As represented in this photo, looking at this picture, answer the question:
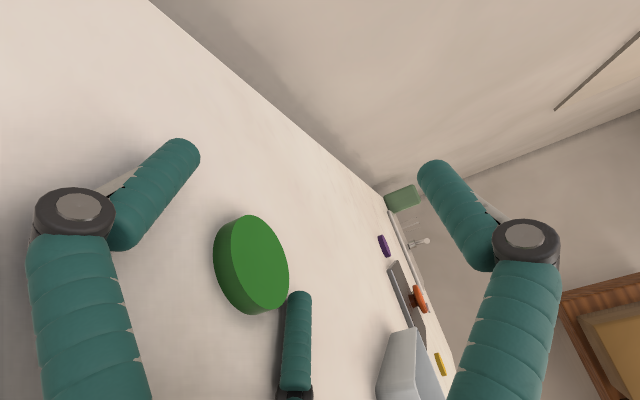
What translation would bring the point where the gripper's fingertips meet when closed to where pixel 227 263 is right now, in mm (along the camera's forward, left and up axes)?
(-11, 33, -18)

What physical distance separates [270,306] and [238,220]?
0.043 meters

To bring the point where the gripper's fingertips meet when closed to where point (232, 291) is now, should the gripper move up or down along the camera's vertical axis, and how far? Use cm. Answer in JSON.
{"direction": "down", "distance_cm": 3.0}

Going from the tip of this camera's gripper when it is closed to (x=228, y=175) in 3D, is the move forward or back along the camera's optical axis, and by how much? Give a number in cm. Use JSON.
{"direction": "forward", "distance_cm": 3.0}

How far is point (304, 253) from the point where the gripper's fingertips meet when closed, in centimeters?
9.0

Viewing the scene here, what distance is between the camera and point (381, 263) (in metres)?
0.502

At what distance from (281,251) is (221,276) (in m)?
0.046

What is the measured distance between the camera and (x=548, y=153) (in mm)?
1760

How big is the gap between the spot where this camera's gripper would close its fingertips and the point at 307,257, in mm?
93

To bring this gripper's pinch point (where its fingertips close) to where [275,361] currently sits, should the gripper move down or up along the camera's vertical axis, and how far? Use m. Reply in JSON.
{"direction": "down", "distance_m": 0.068}

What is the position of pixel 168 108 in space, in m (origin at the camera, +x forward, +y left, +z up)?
(0.135, 0.073, 0.044)

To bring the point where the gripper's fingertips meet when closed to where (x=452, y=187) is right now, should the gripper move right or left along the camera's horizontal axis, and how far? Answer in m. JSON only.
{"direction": "right", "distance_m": 0.051}

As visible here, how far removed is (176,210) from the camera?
4.51 inches

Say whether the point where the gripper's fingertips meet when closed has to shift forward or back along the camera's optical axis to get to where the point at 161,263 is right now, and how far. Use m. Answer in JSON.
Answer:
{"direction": "back", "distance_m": 0.031}

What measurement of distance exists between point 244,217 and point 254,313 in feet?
0.149

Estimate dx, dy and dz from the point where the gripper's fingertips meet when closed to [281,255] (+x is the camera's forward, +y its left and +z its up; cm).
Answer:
(2.9, 1.6, -2.3)

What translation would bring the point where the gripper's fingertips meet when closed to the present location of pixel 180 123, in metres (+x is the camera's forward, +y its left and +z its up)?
(0.009, 0.063, 0.046)

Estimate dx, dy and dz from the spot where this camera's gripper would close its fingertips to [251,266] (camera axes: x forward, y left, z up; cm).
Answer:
(-0.1, 2.5, -2.2)

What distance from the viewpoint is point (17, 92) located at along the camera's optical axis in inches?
3.09

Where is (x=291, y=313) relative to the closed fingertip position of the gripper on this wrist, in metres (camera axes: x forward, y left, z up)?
(0.017, 0.009, -0.051)
